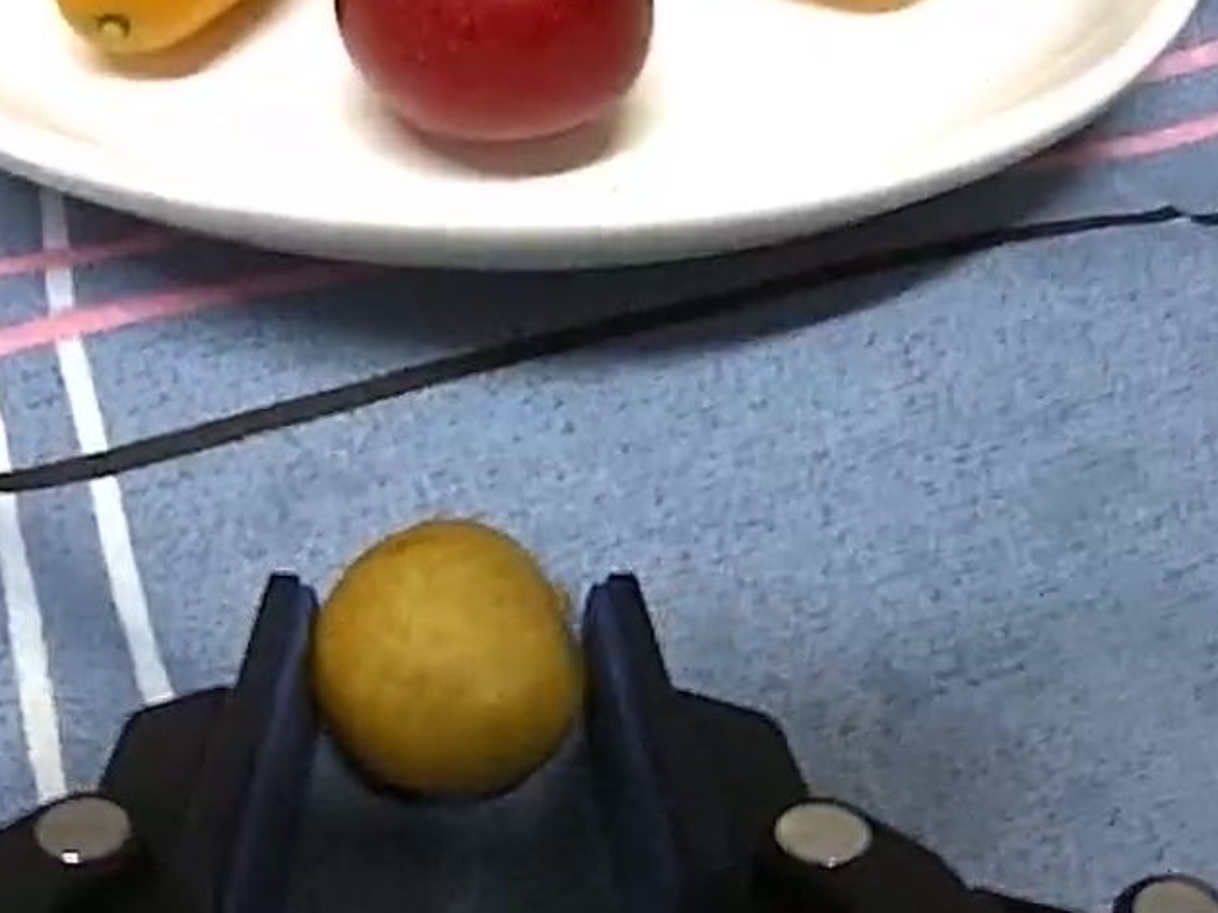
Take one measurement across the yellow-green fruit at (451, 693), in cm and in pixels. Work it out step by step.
Actual size ≈ 2.7 cm
Edges: (405, 530), (480, 795)
Size in pixels = √((480 − 405)² + (795 − 530)²) = 275 px
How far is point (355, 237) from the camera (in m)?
0.122
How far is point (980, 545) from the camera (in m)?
0.130
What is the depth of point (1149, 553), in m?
0.127
